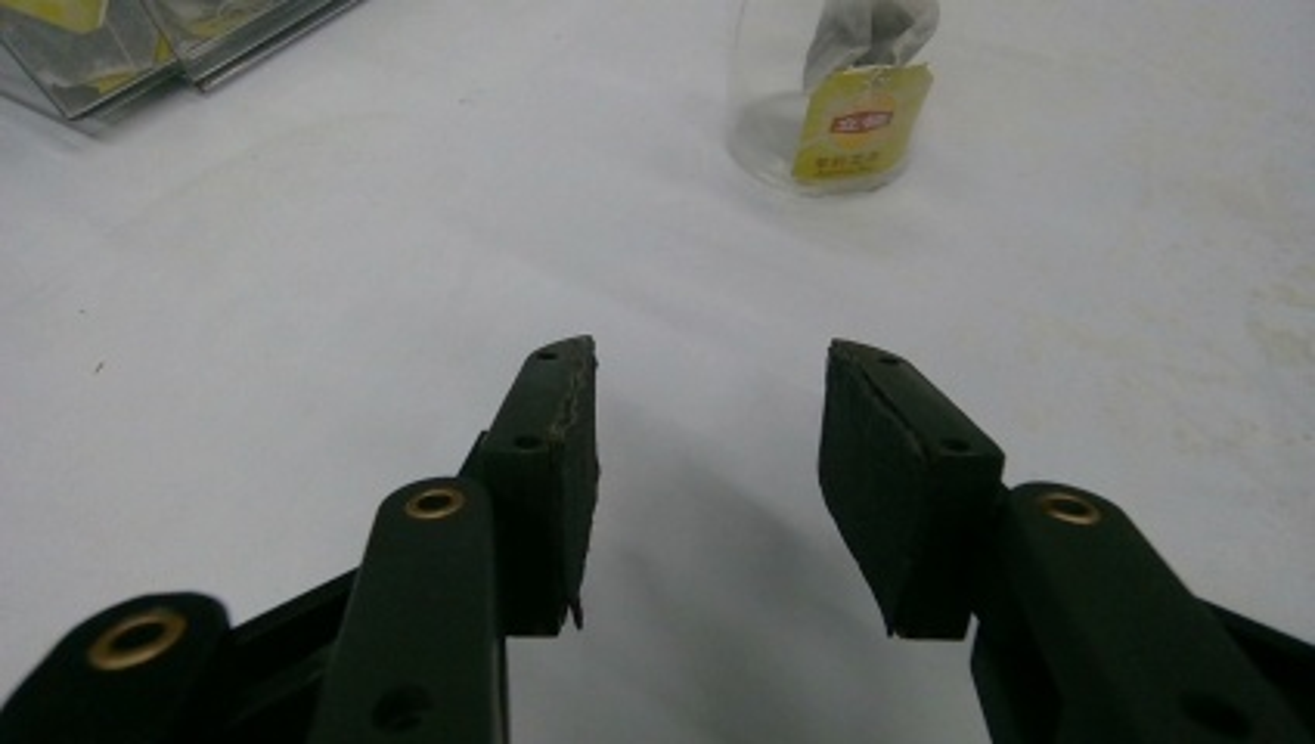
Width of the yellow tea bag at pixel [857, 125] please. 2.6 cm.
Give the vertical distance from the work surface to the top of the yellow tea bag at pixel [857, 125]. 3.1 cm.
